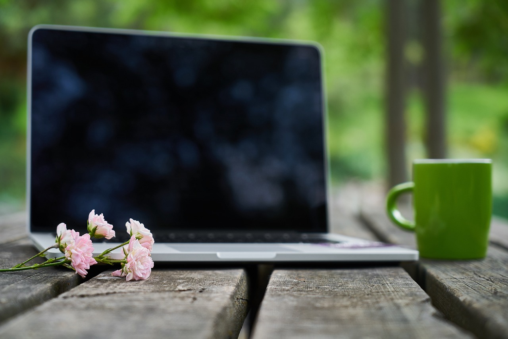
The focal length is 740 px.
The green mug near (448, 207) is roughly 10.3 cm across.
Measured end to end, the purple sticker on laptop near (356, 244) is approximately 7.8 cm.
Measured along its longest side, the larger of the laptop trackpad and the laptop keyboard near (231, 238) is the laptop keyboard.
